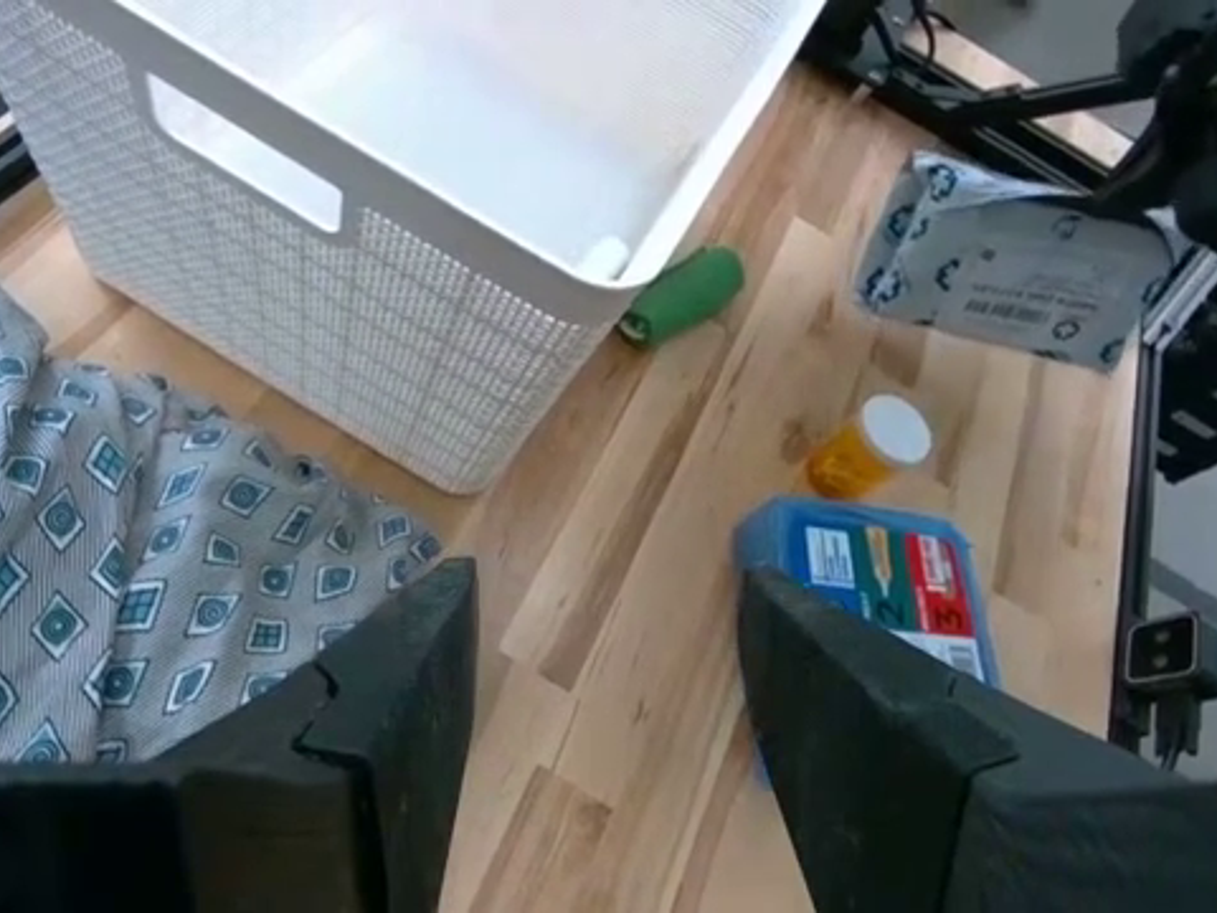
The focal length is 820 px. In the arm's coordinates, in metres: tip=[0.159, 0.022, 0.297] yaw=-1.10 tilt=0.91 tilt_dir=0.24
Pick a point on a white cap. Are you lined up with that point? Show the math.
White cap: at (891, 422)
Going straight down, the gripper lands at: (376, 840)
Gap right in the picture ≈ 0.266 m
Gap up in the picture ≈ 0.223 m
Picture right, in the arm's axes = (cos(yaw), sin(yaw)) = (cos(-1.10), sin(-1.10)) = (0.454, -0.891)
Picture up, in the arm's axes = (-sin(yaw), cos(yaw)) = (0.891, 0.454)
Move = gap right * picture right + gap up * picture up = 0.266 * (0.454, -0.891) + 0.223 * (0.891, 0.454) = (0.319, -0.136) m
New position = tip + move = (0.159, 0.022) + (0.319, -0.136) = (0.478, -0.114) m
Distance to move = sqrt(0.319^2 + (-0.136)^2) = 0.347 m
Lined up (within 0.02 m)? 0.347 >= 0.02, so no
